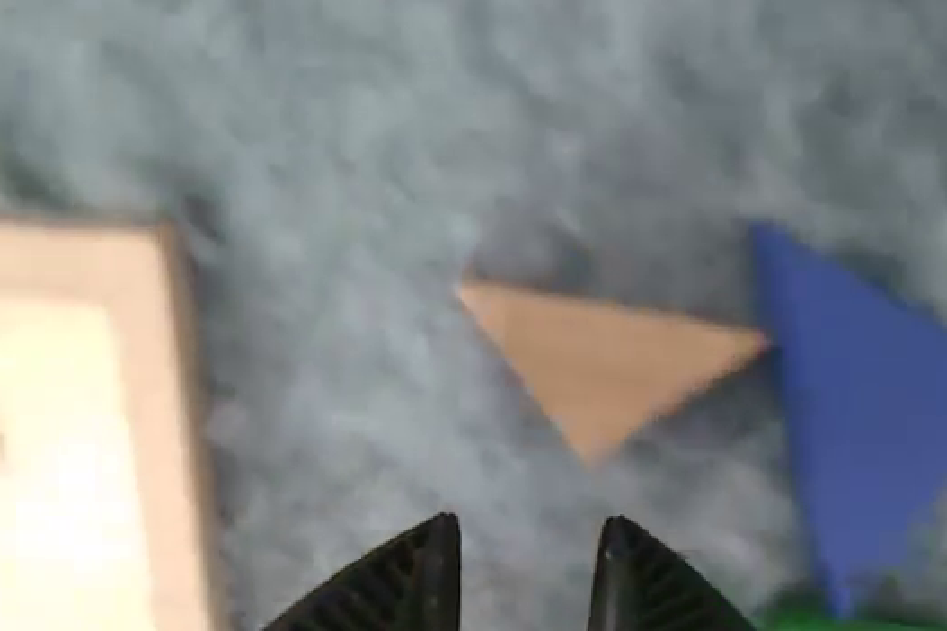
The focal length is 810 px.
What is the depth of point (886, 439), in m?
0.127
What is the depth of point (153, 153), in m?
0.122
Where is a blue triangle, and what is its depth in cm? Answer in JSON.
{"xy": [890, 396], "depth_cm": 12.4}
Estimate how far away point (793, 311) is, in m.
0.121
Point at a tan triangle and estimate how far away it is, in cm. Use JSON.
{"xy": [606, 369], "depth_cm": 12.5}
